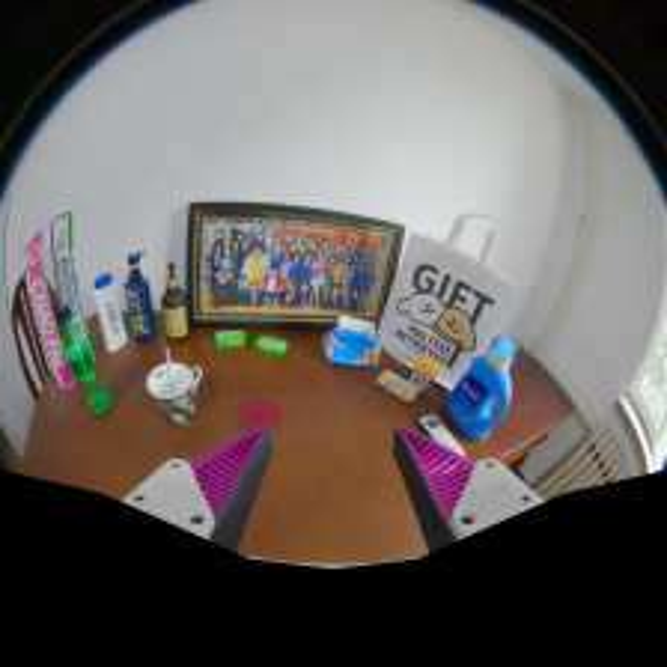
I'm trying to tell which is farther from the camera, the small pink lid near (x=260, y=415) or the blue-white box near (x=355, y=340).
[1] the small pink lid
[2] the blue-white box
2
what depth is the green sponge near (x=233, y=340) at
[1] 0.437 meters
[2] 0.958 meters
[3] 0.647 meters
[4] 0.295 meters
3
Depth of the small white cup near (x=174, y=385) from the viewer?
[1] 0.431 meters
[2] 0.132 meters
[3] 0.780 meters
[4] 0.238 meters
1
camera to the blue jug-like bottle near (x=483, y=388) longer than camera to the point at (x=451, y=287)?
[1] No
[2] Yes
1
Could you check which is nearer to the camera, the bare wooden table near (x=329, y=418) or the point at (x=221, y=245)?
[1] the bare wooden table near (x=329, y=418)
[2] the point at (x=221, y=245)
1
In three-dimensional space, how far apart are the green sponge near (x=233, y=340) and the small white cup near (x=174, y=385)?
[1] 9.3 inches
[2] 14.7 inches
1
